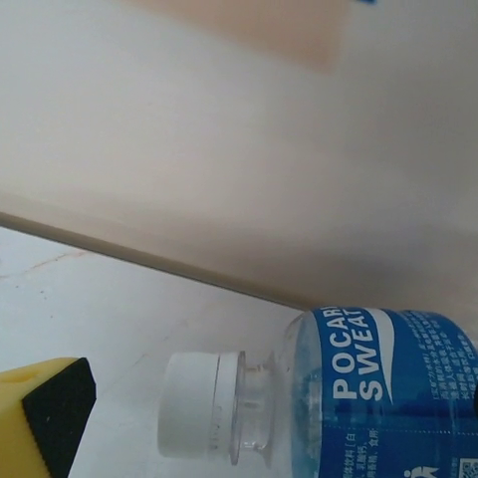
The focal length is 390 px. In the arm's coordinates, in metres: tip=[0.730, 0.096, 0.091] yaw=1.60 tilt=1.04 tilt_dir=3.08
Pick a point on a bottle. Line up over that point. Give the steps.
Bottle: pixel (363, 393)
Spot straight below the gripper: (266, 402)
Gap right in the picture ≈ 0.020 m
Gap up in the picture ≈ -0.003 m
Picture right, in the arm's axes = (cos(yaw), sin(yaw)) = (cos(1.60), sin(1.60)) = (-0.029, 1.000)
Picture up, in the arm's axes = (-sin(yaw), cos(yaw)) = (-1.000, -0.029)
Move = gap right · picture right + gap up · picture up = 0.020 · (-0.029, 1.000) + (-0.003) · (-1.000, -0.029) = (0.002, 0.020) m
Goal = tip + move = (0.730, 0.096) + (0.002, 0.020) = (0.732, 0.116) m
Distance to move = √(0.002² + 0.020²) = 0.02010 m
Lined up before moving (within 0.02 m)? 0.02010 ≥ 0.02, so no
